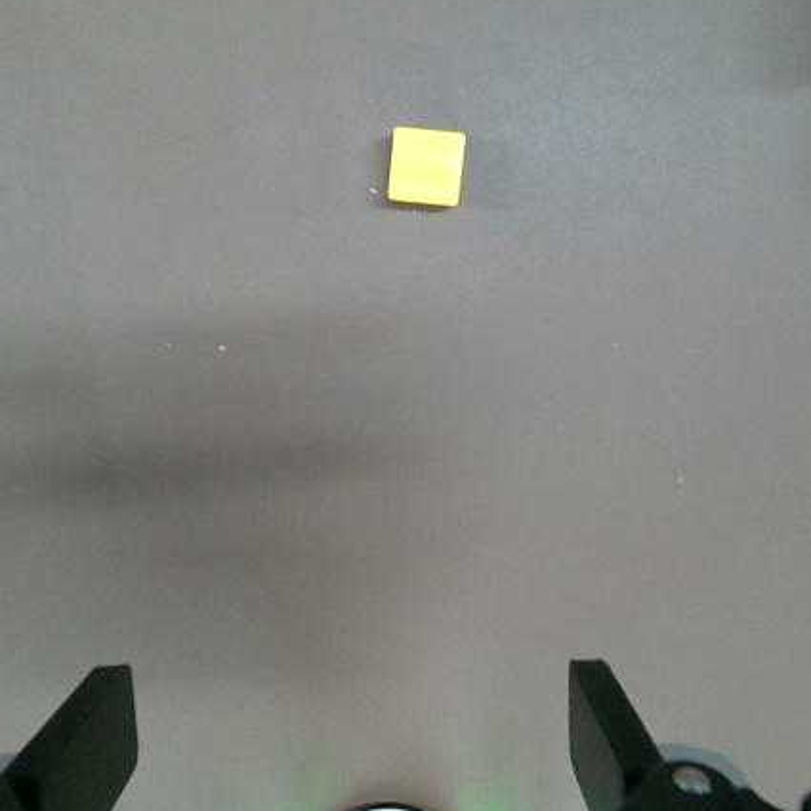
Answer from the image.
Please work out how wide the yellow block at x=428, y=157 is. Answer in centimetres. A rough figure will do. 5
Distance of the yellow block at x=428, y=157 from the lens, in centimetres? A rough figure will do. 51
